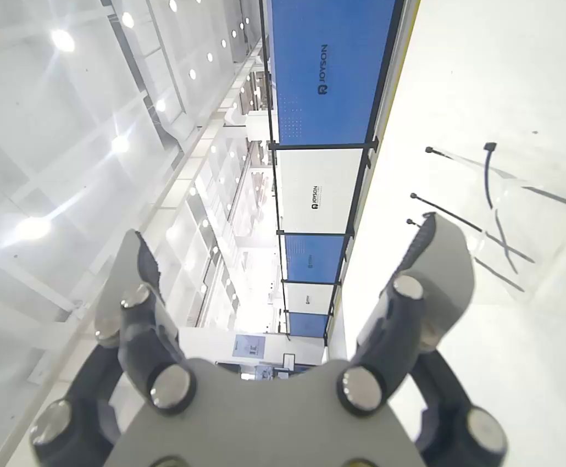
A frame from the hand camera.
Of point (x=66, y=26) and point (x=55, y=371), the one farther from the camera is point (x=55, y=371).
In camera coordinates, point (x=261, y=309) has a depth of 5.85 metres.
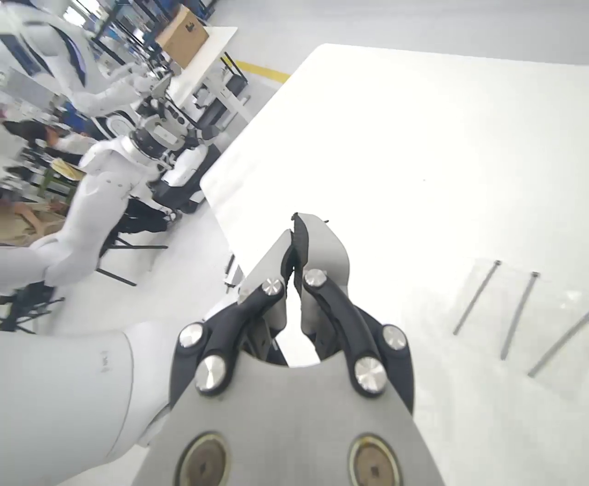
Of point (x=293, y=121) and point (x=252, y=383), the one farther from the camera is point (x=293, y=121).
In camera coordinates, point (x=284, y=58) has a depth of 2.11 metres.
